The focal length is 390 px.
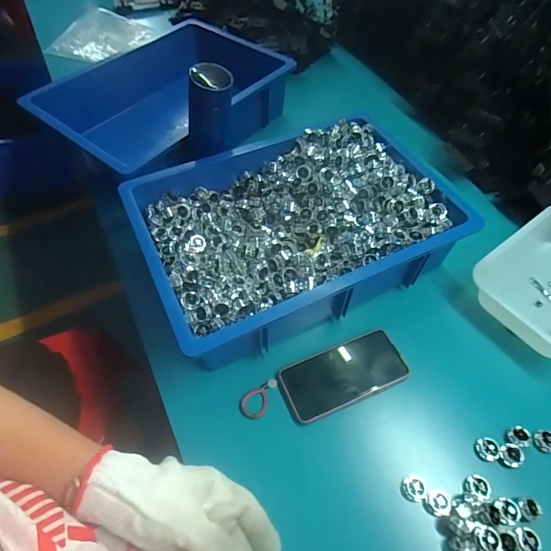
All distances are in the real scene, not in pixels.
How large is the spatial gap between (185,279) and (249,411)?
0.20 metres

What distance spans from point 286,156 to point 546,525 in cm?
62.7

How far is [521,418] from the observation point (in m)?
0.52

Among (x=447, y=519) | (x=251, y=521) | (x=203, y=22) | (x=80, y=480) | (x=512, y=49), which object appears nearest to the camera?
(x=80, y=480)

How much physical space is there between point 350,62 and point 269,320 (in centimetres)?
94.9

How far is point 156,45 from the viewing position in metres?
1.02

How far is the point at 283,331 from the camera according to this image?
1.916 feet

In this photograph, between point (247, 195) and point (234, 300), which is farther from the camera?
point (247, 195)

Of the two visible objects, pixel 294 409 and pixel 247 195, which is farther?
pixel 247 195

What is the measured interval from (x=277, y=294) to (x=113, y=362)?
80.8cm

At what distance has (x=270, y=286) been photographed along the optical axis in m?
0.54

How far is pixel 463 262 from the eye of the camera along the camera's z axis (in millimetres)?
664

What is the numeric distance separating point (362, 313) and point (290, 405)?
7.30 inches

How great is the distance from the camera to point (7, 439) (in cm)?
30.3

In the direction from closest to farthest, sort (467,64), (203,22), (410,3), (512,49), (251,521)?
(251,521)
(512,49)
(467,64)
(203,22)
(410,3)

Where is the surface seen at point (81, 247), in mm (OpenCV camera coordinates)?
(-988, -145, 1996)

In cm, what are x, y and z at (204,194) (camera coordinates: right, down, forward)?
(-12.0, -13.6, 66.2)

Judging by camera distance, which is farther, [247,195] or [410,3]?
[410,3]

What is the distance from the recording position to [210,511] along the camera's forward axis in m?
0.32

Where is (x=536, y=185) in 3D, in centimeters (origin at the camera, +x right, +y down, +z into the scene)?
(46.0, -15.9, 69.1)

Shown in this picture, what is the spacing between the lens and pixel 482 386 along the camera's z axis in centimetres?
55.0

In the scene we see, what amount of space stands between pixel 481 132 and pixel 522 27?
0.25 metres

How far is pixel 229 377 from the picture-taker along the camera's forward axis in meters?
0.54
